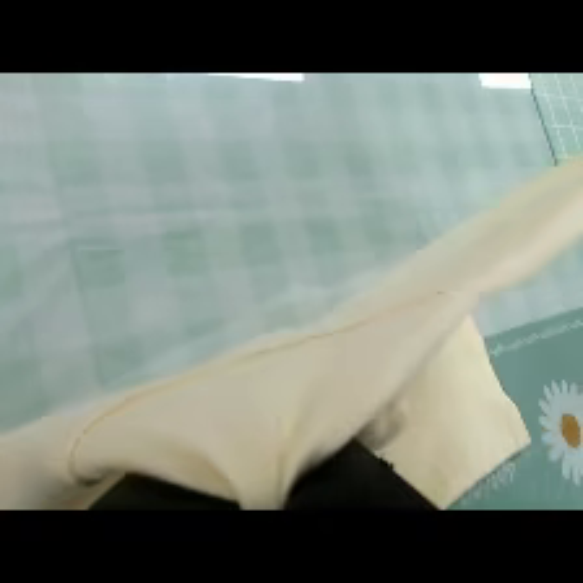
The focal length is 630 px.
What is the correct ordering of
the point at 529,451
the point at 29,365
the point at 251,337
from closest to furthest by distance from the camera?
the point at 29,365 < the point at 251,337 < the point at 529,451

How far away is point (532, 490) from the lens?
687mm

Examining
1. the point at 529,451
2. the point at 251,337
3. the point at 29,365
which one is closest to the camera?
the point at 29,365

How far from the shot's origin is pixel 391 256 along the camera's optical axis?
0.662 meters

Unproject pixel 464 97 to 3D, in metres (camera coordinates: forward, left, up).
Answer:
(0.814, -0.251, 0.266)

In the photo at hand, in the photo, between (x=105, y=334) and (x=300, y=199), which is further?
(x=300, y=199)

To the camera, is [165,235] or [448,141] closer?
[165,235]

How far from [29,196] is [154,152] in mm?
117

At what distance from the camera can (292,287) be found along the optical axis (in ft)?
1.900

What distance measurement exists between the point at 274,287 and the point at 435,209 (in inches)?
10.26

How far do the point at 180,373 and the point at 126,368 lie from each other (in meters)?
0.045

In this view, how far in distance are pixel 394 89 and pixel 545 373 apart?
1.273 ft

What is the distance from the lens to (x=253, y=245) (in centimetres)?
56.8

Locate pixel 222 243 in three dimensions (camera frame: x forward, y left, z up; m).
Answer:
(0.550, 0.043, 0.051)

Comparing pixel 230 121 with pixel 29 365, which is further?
pixel 230 121

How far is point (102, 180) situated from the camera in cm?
50.3

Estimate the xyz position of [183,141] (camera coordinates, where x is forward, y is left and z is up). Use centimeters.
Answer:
(55.6, 7.8, 14.2)

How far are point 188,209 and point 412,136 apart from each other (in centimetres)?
32.8

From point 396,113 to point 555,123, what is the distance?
0.339 meters

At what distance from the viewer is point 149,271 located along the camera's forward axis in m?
0.504

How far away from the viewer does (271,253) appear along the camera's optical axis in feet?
1.893

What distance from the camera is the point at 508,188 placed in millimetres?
816

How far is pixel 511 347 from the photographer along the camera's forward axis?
0.739 meters
